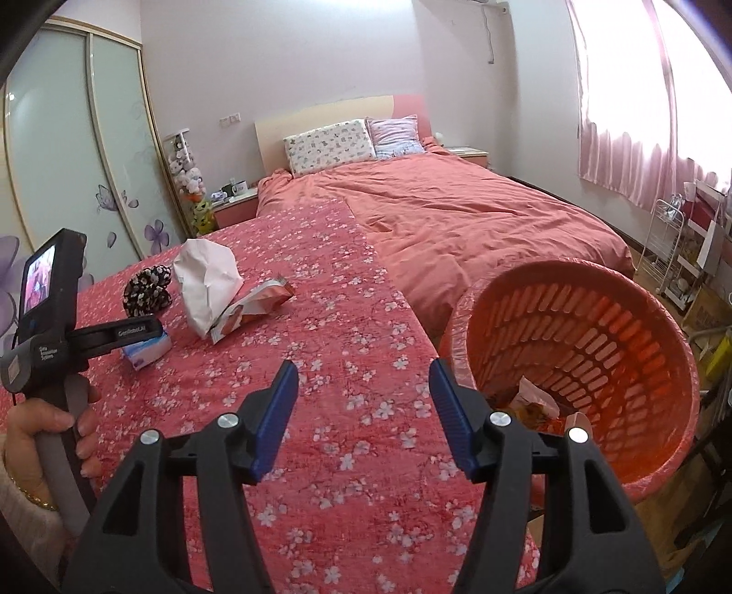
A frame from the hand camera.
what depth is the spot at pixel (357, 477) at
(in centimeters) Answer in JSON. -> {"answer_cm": 13.1}
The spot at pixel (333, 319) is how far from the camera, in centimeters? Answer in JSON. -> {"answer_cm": 23.8}
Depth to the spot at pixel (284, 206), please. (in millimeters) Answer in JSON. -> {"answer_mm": 1389}
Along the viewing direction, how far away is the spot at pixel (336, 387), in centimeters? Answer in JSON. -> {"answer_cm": 18.3}
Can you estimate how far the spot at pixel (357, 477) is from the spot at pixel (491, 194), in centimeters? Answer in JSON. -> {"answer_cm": 133.5}
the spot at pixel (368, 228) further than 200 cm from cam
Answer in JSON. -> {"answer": false}
